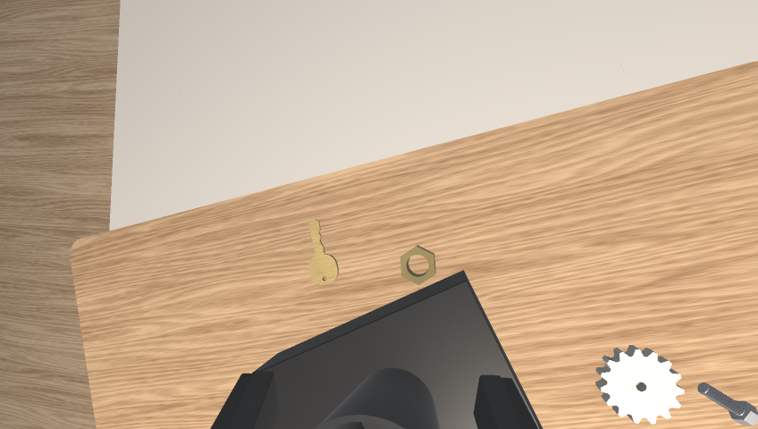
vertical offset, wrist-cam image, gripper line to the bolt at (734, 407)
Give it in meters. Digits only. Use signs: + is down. 0.096
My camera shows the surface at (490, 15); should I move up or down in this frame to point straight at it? up
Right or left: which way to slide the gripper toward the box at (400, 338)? right
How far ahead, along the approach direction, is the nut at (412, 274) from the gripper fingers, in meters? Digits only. 0.139
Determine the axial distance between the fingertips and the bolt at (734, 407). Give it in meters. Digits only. 0.073
